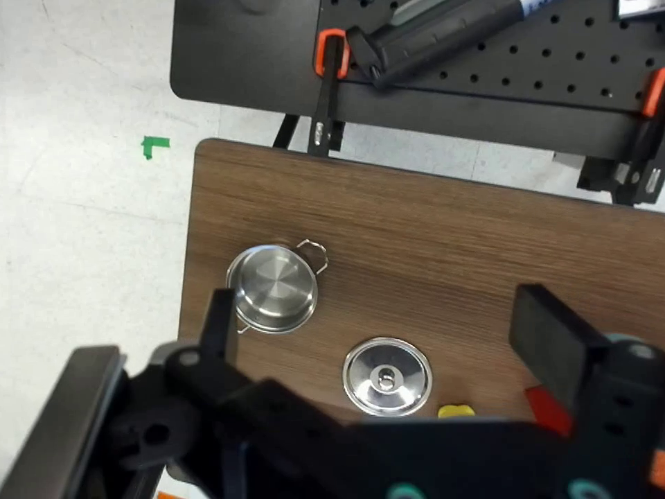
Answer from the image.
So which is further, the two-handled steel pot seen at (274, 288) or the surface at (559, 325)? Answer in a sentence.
For the two-handled steel pot seen at (274, 288) versus the surface at (559, 325), the deeper object is the two-handled steel pot seen at (274, 288).

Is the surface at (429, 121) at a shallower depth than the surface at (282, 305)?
yes

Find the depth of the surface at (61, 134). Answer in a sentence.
The depth of the surface at (61, 134) is 140.0 cm.

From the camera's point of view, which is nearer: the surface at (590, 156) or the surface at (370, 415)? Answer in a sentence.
Between the surface at (590, 156) and the surface at (370, 415), the one closer to the camera is the surface at (590, 156).

